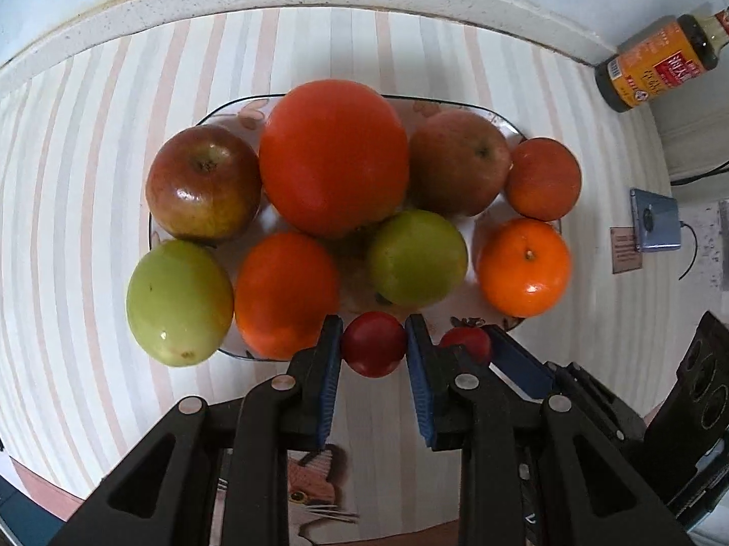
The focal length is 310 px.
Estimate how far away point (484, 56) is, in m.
0.23
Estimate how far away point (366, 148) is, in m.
0.13
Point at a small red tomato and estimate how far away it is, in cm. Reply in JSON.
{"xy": [373, 342], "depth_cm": 11.3}
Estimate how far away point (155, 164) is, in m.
0.12
